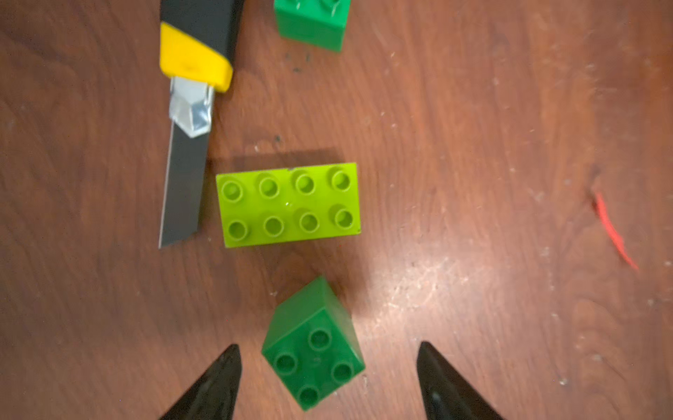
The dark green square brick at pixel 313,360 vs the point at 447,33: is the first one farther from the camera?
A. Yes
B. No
B. No
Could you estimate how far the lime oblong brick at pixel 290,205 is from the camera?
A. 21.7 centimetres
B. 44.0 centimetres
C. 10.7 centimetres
C. 10.7 centimetres
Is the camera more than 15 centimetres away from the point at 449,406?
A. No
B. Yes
A. No
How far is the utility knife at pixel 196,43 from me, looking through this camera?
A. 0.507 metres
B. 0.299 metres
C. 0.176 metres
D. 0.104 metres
D. 0.104 metres
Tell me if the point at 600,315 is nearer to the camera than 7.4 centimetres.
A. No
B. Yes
A. No
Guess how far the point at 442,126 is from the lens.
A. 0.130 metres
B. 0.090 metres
A. 0.130 metres
